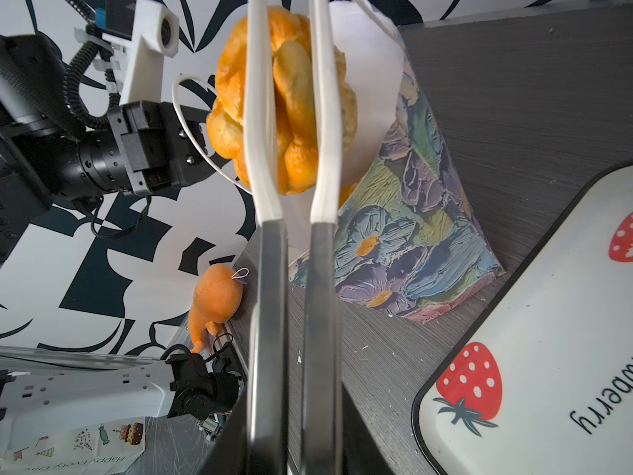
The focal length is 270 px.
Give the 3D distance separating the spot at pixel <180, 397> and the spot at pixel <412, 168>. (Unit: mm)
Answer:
Roughly 456 mm.
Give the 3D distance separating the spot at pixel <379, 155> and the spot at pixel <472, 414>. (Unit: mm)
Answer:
Roughly 289 mm.
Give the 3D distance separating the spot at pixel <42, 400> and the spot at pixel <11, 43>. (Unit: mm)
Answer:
Roughly 365 mm.
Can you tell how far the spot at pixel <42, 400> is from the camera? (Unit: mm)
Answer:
Roughly 300 mm.
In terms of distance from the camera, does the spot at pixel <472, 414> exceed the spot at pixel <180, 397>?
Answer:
No.
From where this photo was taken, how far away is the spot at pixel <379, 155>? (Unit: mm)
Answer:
Roughly 152 mm.
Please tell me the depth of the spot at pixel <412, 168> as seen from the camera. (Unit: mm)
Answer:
Roughly 168 mm.
